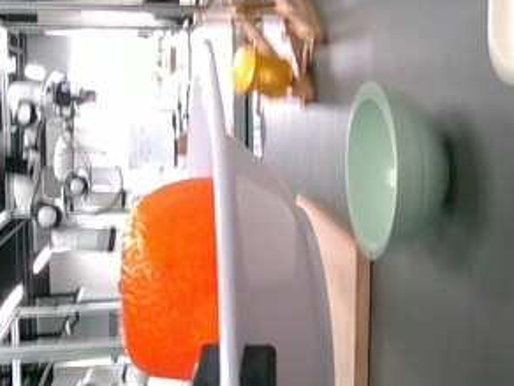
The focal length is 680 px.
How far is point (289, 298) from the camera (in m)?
0.18
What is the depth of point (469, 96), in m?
0.50
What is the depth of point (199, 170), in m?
0.29
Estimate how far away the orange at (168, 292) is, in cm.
21.0
